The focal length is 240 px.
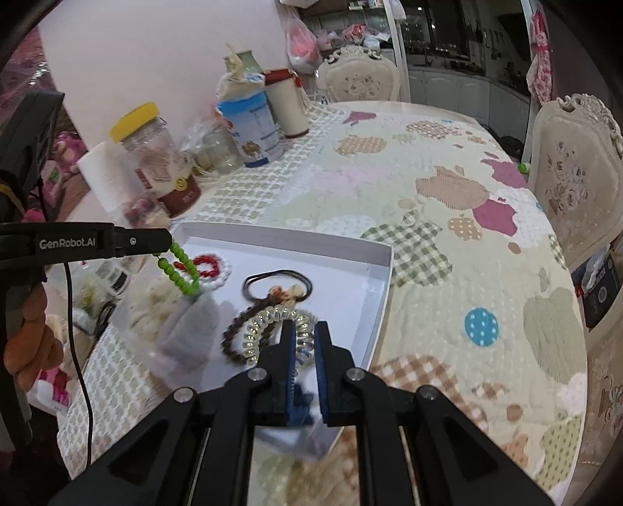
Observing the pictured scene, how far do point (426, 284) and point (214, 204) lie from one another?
395 millimetres

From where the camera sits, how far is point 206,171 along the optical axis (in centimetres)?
55.4

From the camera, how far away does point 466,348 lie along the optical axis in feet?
0.559

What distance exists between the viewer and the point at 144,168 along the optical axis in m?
0.370

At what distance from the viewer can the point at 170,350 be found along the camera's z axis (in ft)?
0.649

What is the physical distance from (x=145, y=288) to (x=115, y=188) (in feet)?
0.874

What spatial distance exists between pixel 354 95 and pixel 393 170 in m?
1.088

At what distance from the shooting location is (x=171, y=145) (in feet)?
1.278

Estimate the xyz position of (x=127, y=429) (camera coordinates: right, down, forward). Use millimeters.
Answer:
(-218, 204, 183)

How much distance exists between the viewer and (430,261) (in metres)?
0.238

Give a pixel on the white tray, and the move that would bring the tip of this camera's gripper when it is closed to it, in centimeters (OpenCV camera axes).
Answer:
(380, 280), offset (8.2, -2.1, 11.1)

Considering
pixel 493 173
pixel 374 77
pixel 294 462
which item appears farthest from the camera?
pixel 374 77

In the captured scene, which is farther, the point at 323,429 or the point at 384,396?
the point at 323,429

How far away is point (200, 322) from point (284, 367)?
173mm

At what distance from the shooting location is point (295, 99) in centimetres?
48.0

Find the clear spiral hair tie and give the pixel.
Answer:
[267,320]

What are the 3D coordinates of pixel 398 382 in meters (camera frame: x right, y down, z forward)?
(0.083, 0.098, 0.173)

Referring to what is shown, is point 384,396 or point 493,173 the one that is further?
point 493,173

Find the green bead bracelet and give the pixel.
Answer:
[180, 269]

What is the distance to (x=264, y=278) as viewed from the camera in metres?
0.280
